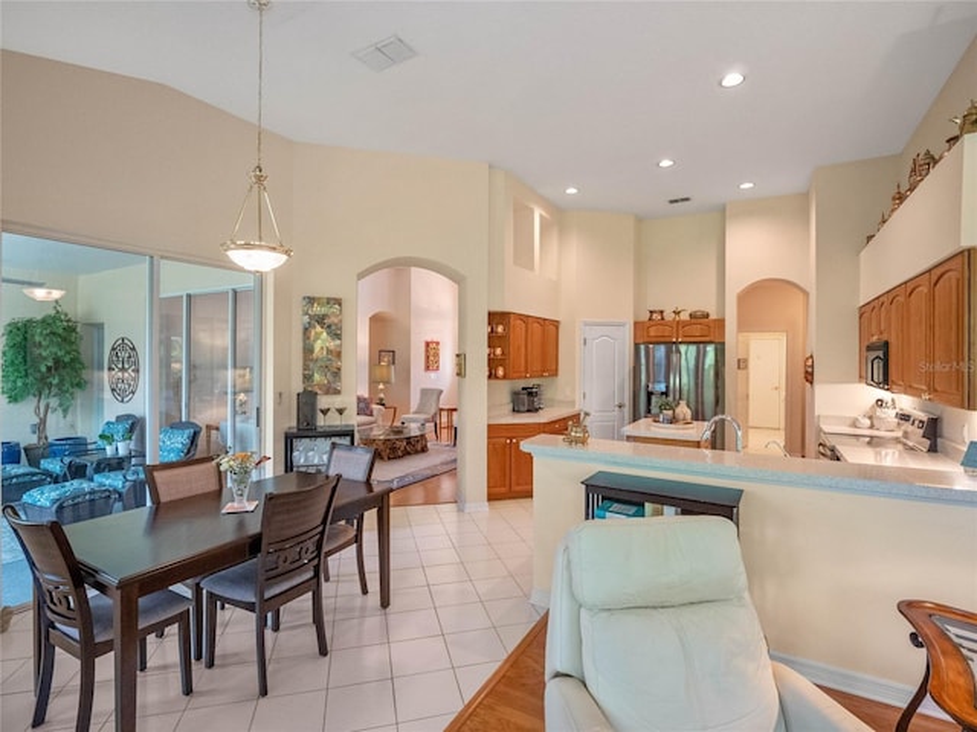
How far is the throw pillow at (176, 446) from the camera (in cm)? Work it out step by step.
Endpoints: (170, 426), (170, 462)
Real span ≈ 29.5 cm
Span in the image = 462 - 426 = 36 px
Focal length ≈ 490 px
Depth = focal length * real span / span in the image = 490 * 29.5 / 36 = 401.5 cm
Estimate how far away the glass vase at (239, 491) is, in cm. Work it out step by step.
Endpoints: (239, 472), (241, 506)
Real span ≈ 19.4 cm
Span in the image = sqrt((241 - 239)^2 + (506 - 472)^2) = 34 px
Depth = focal length * real span / span in the image = 490 * 19.4 / 34 = 279.6 cm
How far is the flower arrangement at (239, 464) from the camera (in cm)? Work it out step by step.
Endpoints: (216, 462), (271, 458)
Real span ≈ 30.3 cm
Span in the image = sqrt((271 - 216)^2 + (462 - 458)^2) = 55 px
Depth = focal length * real span / span in the image = 490 * 30.3 / 55 = 269.9 cm
